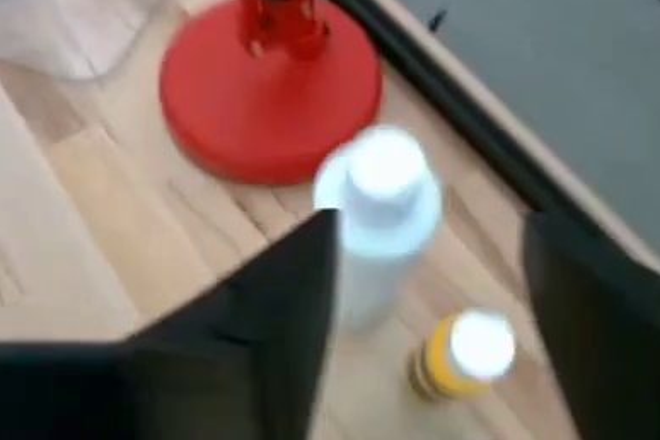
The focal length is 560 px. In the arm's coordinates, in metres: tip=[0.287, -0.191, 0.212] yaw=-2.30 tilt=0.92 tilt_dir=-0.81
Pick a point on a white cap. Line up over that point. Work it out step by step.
White cap: at (485, 340)
Where the gripper would land: (352, 391)
Offset right in the image ≈ 0.046 m
Offset up in the image ≈ 0.008 m
Image right, in the arm's axes = (cos(yaw), sin(yaw)) = (cos(-2.30), sin(-2.30)) = (-0.666, -0.746)
Image up, in the arm's axes = (-sin(yaw), cos(yaw)) = (0.746, -0.666)
Move = offset right × image right + offset up × image up = 0.046 × (-0.666, -0.746) + 0.008 × (0.746, -0.666) = (-0.025, -0.040) m
Target = tip + move = (0.287, -0.191) + (-0.025, -0.040) = (0.262, -0.231) m
Length of the move = √((-0.025)² + (-0.040)²) = 0.047 m
Lined up already (within 0.02 m)? 0.047 ≥ 0.02, so no
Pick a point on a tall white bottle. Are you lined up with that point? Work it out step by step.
Tall white bottle: at (377, 185)
Where the gripper would land: (352, 391)
Offset right in the image ≈ -0.004 m
Offset up in the image ≈ 0.046 m
Image right, in the arm's axes = (cos(yaw), sin(yaw)) = (cos(-2.30), sin(-2.30)) = (-0.666, -0.746)
Image up, in the arm's axes = (-sin(yaw), cos(yaw)) = (0.746, -0.666)
Move = offset right × image right + offset up × image up = -0.004 × (-0.666, -0.746) + 0.046 × (0.746, -0.666) = (0.037, -0.028) m
Target = tip + move = (0.287, -0.191) + (0.037, -0.028) = (0.324, -0.219) m
Length of the move = √(0.037² + (-0.028)²) = 0.046 m
Lined up (within 0.02 m)? 0.046 ≥ 0.02, so no
